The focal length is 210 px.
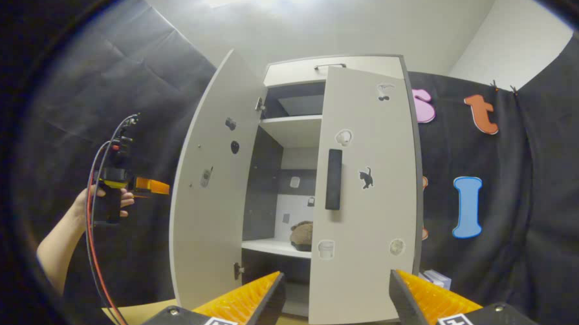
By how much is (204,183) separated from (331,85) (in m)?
0.411

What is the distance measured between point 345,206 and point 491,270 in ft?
2.891

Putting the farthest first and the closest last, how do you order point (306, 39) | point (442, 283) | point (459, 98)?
point (306, 39) > point (459, 98) > point (442, 283)

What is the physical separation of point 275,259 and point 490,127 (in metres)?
1.265

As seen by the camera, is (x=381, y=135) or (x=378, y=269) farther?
(x=381, y=135)

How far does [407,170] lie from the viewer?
445 millimetres

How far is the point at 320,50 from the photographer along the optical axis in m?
1.831

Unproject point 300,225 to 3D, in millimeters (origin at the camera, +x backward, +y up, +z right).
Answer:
(-568, -205, 27)

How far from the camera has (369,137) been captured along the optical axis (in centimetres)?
47.7

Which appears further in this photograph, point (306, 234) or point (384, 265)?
point (306, 234)

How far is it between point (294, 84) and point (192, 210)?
0.572 metres

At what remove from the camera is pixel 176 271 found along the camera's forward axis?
30.8 cm

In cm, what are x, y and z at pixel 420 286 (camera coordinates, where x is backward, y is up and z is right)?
(-8.7, -8.7, 7.8)

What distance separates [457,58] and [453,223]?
214.8cm

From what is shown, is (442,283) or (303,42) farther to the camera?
(303,42)

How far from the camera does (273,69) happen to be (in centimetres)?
76.1

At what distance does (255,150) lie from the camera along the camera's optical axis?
0.693 m

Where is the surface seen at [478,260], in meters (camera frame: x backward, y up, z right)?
(-0.515, -0.469, 0.803)

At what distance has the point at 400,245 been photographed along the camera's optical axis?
1.260 ft

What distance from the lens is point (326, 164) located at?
0.450 m

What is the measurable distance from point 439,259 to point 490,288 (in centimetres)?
39.5

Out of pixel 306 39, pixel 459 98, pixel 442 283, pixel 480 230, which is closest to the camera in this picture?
pixel 442 283

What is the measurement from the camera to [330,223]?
0.412 metres
